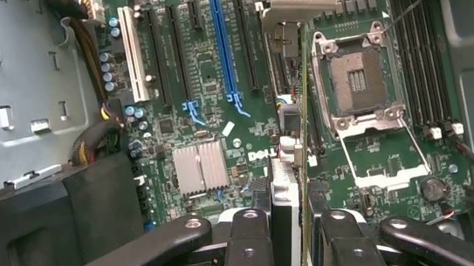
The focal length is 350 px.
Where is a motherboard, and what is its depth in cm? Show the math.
Position in the image: (203, 83)
Edges: (125, 120), (448, 53)
Apparent size = sqrt((448 - 125)^2 + (120 - 53)^2) = 330 px
Real size ≈ 30.4 cm
Depth = focal length * real size / apparent size = 350 * 30.4 / 330 = 32.2 cm
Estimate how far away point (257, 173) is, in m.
0.320
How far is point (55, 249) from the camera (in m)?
0.194
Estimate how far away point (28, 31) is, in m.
0.237
